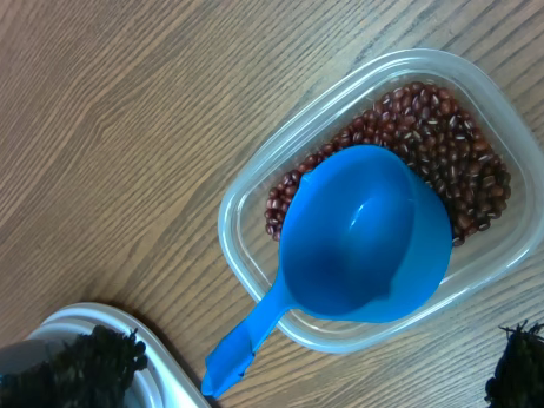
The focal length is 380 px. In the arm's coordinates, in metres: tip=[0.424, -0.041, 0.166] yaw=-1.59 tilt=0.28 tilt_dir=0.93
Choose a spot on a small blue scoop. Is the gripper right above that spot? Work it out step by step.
Small blue scoop: at (365, 239)
Spot straight below the gripper: (374, 211)
Gap right in the picture ~ -0.005 m
Gap up in the picture ~ -0.017 m
Picture right, in the arm's axes = (cos(yaw), sin(yaw)) = (cos(-1.59), sin(-1.59)) = (-0.019, -1.000)
Picture up, in the arm's axes = (-sin(yaw), cos(yaw)) = (1.000, -0.019)
Move = gap right * picture right + gap up * picture up = -0.005 * (-0.019, -1.000) + (-0.017) * (1.000, -0.019) = (-0.017, 0.005) m
New position = tip + move = (0.424, -0.041) + (-0.017, 0.005) = (0.407, -0.036) m
Distance to move = sqrt((-0.017)**2 + 0.005**2) = 0.018 m
Lined up (within 0.02 m)? 0.018 < 0.02, so yes
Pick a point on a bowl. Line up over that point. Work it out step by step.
Bowl: at (493, 251)
Spot straight below the gripper: (374, 211)
Gap right in the picture ~ 0.060 m
Gap up in the picture ~ -0.007 m
Picture right, in the arm's axes = (cos(yaw), sin(yaw)) = (cos(-1.59), sin(-1.59)) = (-0.019, -1.000)
Picture up, in the arm's axes = (-sin(yaw), cos(yaw)) = (1.000, -0.019)
Move = gap right * picture right + gap up * picture up = 0.060 * (-0.019, -1.000) + (-0.007) * (1.000, -0.019) = (-0.008, -0.060) m
New position = tip + move = (0.424, -0.041) + (-0.008, -0.060) = (0.416, -0.101) m
Distance to move = sqrt((-0.008)**2 + (-0.060)**2) = 0.061 m
Lined up before moving (within 0.02 m)? 0.061 >= 0.02, so no
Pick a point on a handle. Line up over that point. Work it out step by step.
Handle: at (230, 359)
Spot straight below the gripper: (374, 211)
Gap right in the picture ~ -0.071 m
Gap up in the picture ~ -0.075 m
Picture right, in the arm's axes = (cos(yaw), sin(yaw)) = (cos(-1.59), sin(-1.59)) = (-0.019, -1.000)
Picture up, in the arm's axes = (-sin(yaw), cos(yaw)) = (1.000, -0.019)
Move = gap right * picture right + gap up * picture up = -0.071 * (-0.019, -1.000) + (-0.075) * (1.000, -0.019) = (-0.074, 0.072) m
New position = tip + move = (0.424, -0.041) + (-0.074, 0.072) = (0.350, 0.031) m
Distance to move = sqrt((-0.074)**2 + 0.072**2) = 0.103 m
Lined up before moving (within 0.02 m)? 0.103 >= 0.02, so no
